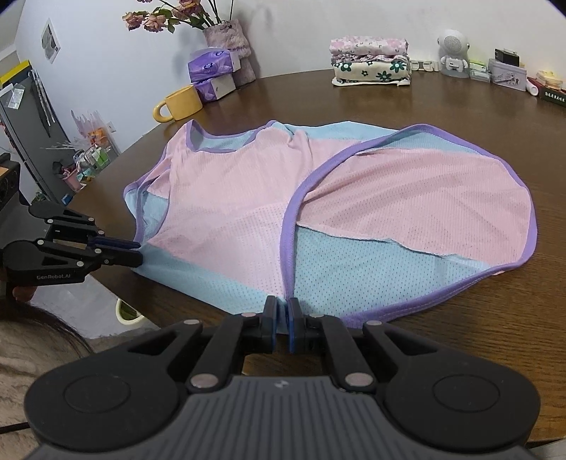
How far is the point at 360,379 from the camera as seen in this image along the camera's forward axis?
0.181ft

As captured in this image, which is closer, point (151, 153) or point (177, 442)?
point (177, 442)

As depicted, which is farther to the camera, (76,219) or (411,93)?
(411,93)

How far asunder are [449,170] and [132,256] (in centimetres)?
33.4

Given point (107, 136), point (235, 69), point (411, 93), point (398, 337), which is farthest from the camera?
point (107, 136)

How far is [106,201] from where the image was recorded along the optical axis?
410 mm

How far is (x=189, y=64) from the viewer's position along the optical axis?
622mm

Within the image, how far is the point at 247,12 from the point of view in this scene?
25.08 inches

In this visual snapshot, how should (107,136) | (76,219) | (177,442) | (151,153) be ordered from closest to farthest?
(177,442), (76,219), (151,153), (107,136)

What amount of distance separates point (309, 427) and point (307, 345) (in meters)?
0.051

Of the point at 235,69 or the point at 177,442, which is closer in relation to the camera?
the point at 177,442

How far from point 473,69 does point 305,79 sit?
466 mm

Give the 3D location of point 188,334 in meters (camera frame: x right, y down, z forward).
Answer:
(-0.032, 0.032, 0.081)

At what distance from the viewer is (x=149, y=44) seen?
33.75 inches

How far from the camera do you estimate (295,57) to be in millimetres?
714

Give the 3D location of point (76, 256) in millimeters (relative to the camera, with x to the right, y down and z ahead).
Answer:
(-187, 16, 186)

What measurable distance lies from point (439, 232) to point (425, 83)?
1.549ft

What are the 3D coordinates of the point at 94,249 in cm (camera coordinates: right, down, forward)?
(-18.1, 1.0, 20.8)

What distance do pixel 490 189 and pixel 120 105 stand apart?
1796mm

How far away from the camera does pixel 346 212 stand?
22.5 cm

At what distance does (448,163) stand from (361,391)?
265 mm

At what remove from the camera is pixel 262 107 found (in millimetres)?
517

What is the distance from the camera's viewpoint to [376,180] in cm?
24.4
